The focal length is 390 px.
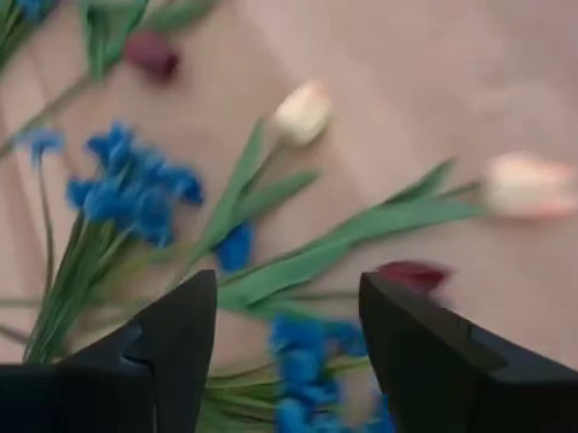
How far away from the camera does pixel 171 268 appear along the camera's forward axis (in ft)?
0.888

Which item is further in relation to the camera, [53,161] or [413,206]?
[53,161]

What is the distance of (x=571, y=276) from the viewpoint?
237 mm

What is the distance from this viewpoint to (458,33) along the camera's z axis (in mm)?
291

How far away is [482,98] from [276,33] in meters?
0.161

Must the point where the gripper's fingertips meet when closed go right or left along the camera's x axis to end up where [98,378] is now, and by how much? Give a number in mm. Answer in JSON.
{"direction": "left", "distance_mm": 21}

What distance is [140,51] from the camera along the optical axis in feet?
0.967

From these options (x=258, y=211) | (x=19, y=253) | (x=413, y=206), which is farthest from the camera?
(x=19, y=253)

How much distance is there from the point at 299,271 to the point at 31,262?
21.2 centimetres

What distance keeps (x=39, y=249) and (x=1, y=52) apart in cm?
20.3

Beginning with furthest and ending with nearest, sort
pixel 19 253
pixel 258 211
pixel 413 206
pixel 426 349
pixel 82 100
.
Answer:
pixel 82 100, pixel 19 253, pixel 258 211, pixel 413 206, pixel 426 349

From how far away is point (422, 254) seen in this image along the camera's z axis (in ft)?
0.824

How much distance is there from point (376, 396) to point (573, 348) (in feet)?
0.364

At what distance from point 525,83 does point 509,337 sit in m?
0.167

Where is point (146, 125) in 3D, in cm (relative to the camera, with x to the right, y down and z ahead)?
(-11.6, -7.4, 30.7)

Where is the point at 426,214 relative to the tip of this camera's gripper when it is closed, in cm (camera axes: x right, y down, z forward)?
(8.0, -2.0, 12.7)

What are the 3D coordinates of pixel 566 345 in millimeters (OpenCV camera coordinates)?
(153, 72, 228)

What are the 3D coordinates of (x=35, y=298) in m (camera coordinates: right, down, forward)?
(-0.193, 0.063, 0.278)

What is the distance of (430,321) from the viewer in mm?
76

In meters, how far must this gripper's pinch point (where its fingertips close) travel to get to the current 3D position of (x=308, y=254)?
0.138

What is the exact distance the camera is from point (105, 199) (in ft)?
0.752

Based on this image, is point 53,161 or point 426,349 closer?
point 426,349

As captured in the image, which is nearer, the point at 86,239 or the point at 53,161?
the point at 86,239

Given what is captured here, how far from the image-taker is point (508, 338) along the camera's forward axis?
0.233 m

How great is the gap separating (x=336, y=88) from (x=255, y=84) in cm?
6.2

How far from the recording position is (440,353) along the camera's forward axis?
7.0 cm

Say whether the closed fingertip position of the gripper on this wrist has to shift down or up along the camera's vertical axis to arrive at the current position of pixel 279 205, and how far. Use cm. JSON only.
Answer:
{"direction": "up", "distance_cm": 2.7}
